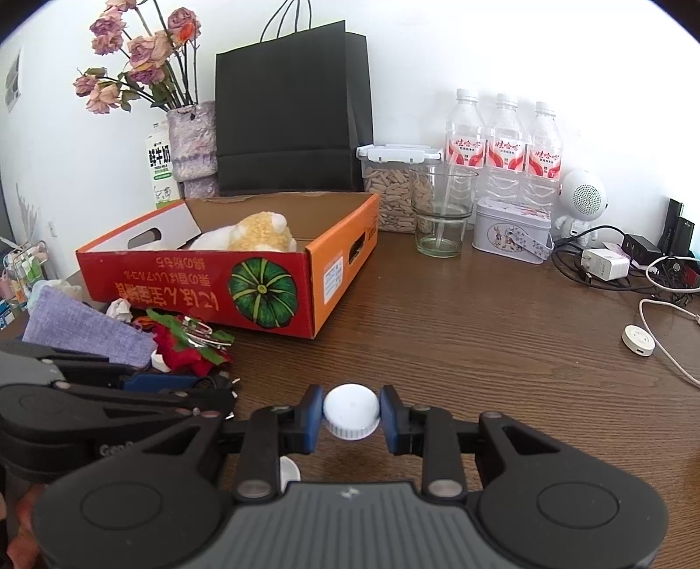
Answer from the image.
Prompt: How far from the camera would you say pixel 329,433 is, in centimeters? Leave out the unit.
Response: 18.8

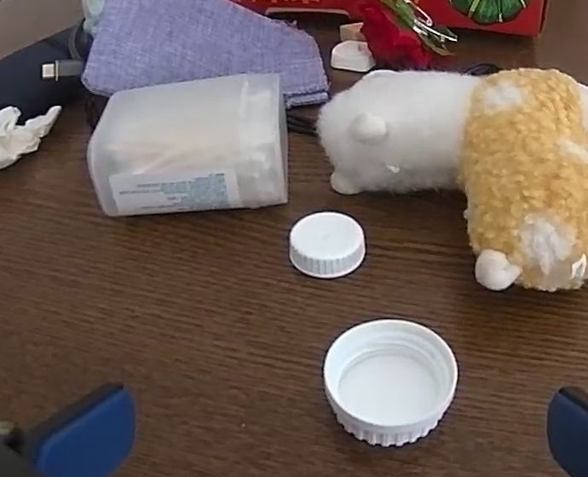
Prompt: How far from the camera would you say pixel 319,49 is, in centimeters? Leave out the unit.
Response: 40.6

